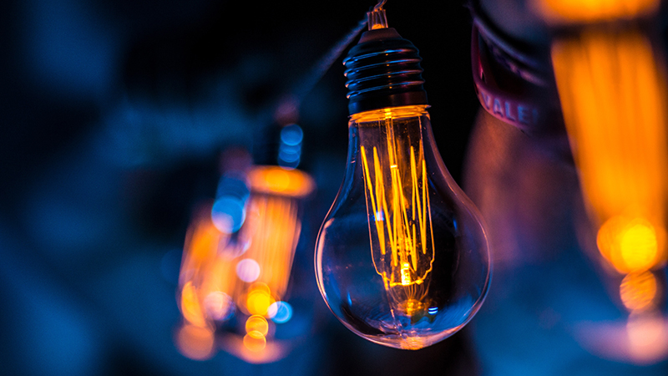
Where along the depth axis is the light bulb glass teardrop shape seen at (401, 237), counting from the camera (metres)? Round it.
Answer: approx. 0.23 m
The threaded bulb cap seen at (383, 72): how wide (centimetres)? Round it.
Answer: approx. 3 cm
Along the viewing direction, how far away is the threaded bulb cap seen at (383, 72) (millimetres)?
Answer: approx. 229 mm
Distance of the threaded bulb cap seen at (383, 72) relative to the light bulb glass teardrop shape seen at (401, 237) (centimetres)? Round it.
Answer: approx. 6 cm
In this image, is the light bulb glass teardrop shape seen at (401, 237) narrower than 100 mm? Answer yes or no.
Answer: yes
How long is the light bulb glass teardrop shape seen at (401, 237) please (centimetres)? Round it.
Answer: approx. 8 cm
